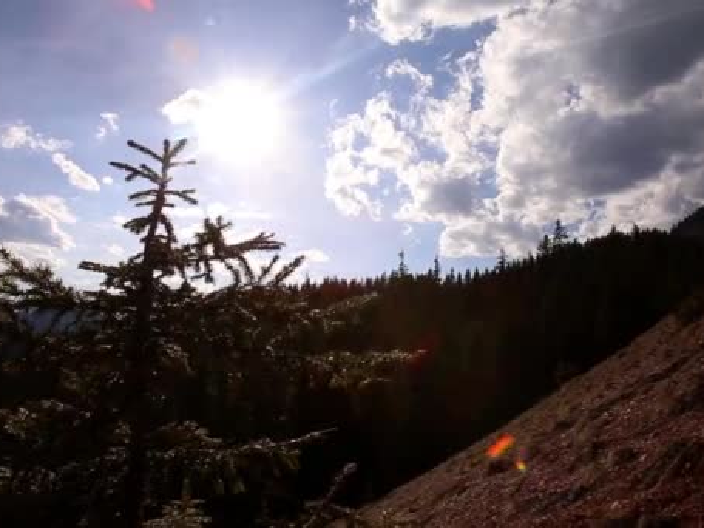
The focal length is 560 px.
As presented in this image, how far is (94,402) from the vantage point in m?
5.43

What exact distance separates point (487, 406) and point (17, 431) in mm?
79297

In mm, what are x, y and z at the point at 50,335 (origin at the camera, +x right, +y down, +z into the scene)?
(-2950, 702, 5286)

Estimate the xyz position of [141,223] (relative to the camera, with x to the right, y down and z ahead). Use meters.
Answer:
(-2.39, -0.46, 6.18)

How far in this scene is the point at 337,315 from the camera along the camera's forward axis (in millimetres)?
6242

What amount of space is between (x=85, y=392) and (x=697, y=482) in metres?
9.04

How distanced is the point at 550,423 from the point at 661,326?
7821 millimetres

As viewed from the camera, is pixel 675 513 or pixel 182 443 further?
pixel 675 513

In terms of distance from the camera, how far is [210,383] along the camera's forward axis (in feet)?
17.1

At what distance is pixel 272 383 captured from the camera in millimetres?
5997

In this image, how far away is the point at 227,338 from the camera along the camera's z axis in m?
5.84

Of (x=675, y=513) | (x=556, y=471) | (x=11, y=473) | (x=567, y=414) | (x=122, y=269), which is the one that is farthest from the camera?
(x=567, y=414)

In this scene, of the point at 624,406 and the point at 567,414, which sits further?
the point at 567,414

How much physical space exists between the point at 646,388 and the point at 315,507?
13.5 meters

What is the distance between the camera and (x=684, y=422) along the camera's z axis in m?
11.5

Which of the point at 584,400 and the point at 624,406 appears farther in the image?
the point at 584,400

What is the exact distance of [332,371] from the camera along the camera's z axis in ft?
19.5

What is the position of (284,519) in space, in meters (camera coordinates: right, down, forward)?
(-0.66, 2.49, 5.40)

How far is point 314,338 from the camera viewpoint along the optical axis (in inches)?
271

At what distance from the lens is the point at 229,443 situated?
19.2ft

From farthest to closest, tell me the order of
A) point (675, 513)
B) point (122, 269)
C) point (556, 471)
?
point (556, 471) > point (675, 513) > point (122, 269)

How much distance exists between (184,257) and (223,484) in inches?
93.5

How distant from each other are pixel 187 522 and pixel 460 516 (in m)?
11.9
